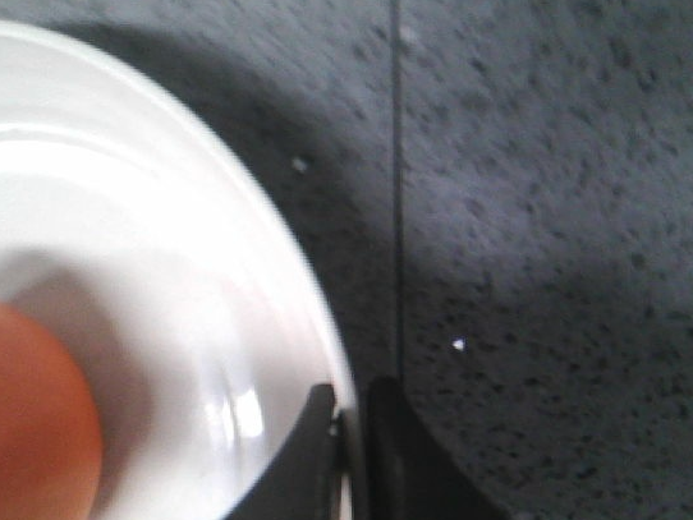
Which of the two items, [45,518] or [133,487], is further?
[133,487]

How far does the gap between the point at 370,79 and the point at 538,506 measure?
10.8 cm

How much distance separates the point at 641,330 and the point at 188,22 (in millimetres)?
131

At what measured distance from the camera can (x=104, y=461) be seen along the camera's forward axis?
156mm

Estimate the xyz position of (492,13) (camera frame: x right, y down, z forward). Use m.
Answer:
(0.034, -0.057, 0.146)

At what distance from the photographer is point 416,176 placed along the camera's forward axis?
0.492ft

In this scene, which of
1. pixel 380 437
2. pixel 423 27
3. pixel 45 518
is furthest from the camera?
pixel 423 27

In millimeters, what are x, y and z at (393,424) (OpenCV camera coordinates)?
(7, 25, 95)

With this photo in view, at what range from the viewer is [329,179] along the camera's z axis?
6.04 inches

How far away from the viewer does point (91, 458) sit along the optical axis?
0.475 feet

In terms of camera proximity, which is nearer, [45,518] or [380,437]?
[380,437]

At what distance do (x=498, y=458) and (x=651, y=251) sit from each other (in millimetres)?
59

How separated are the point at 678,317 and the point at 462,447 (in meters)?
0.057

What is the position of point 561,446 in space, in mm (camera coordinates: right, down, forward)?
(49, 43, 145)

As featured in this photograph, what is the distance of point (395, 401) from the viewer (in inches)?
4.07

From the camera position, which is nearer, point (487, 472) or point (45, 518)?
point (45, 518)

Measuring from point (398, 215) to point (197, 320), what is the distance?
5.4 centimetres

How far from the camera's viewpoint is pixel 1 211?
16.1 centimetres

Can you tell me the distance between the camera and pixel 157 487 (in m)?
0.152

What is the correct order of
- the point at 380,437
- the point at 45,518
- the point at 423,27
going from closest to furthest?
the point at 380,437 < the point at 45,518 < the point at 423,27

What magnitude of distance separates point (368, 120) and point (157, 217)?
5.5cm

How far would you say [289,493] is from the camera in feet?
0.255

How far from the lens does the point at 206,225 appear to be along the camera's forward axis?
146 millimetres
